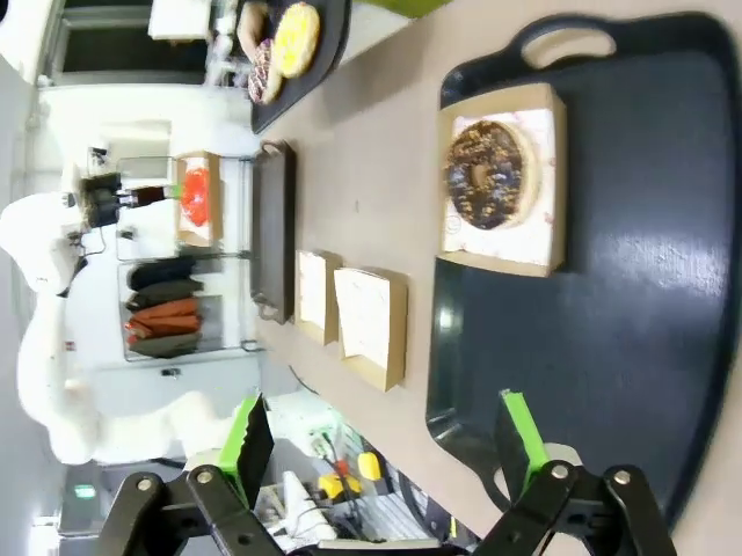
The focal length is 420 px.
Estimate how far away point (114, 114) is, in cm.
358.5
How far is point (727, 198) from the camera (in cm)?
18.9
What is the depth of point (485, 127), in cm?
32.4
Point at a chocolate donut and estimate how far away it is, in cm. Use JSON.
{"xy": [490, 188], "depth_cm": 32.8}
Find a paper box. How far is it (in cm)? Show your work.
Position in the image: (310, 286)
Edge pixels: (316, 339), (319, 251)
Span in pixels = √((319 − 316)² + (339 − 251)²) = 88 px
Actual span ≈ 15.6 cm
Depth = focal length × actual span ÷ span in pixels = 420 × 15.6 ÷ 88 = 74.5 cm
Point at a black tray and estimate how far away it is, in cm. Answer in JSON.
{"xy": [617, 344], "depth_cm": 27.2}
